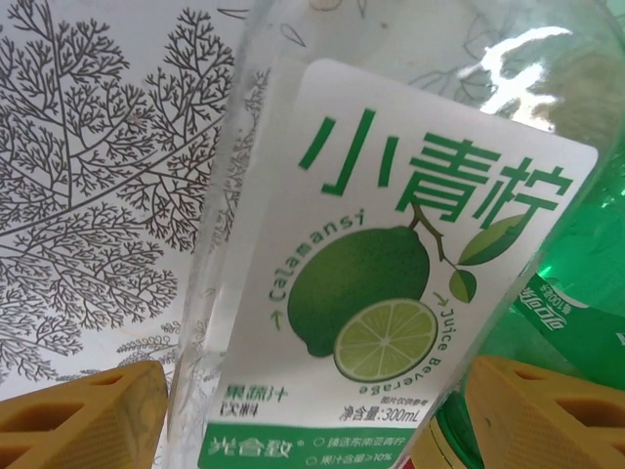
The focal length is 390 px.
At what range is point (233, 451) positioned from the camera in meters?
0.082

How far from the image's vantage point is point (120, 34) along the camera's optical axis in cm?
8.3

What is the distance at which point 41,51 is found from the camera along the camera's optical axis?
0.083 metres

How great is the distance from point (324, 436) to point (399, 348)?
2.8cm

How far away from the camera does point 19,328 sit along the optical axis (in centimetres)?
11.8

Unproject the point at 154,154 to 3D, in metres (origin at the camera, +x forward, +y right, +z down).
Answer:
(0.096, -0.038, -0.020)

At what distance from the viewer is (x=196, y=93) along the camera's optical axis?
3.54 inches

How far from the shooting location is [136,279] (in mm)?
113

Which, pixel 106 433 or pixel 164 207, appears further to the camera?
pixel 164 207

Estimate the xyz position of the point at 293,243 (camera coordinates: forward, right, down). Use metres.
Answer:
(0.063, -0.002, 0.001)

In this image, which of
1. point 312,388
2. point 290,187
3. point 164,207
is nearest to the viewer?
point 290,187

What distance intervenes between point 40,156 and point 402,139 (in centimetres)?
8.7

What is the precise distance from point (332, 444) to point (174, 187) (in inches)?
2.92

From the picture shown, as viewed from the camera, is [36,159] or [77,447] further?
[36,159]

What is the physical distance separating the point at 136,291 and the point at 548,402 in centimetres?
10.6

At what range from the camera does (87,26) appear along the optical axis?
3.20 inches

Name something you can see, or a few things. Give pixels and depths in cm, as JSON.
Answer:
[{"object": "lime-label bottle", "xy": [361, 283], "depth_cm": 6.9}]

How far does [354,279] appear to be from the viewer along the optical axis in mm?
68
